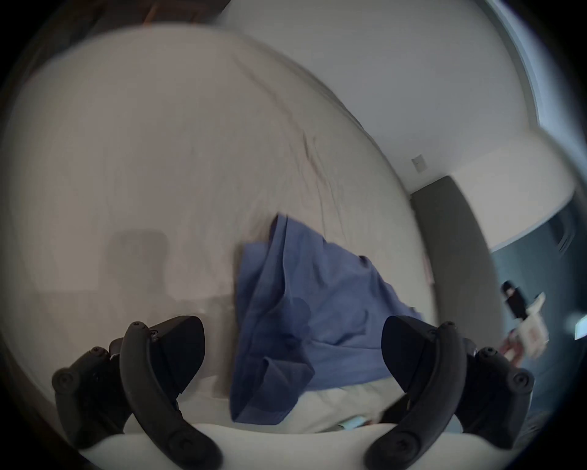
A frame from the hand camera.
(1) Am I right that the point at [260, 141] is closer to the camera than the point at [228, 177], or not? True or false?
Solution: False.
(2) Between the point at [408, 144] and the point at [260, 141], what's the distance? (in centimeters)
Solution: 148.1 cm.
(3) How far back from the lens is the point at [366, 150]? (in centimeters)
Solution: 66.0 cm.
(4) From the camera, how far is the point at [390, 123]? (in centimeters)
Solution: 100.8 cm.
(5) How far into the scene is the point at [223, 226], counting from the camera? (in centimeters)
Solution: 12.7 cm.
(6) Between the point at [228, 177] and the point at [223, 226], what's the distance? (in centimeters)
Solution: 4.9 cm.
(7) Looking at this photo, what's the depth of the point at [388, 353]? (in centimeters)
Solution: 7.0 cm.
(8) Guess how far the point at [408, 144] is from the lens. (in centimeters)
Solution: 109.7 cm.
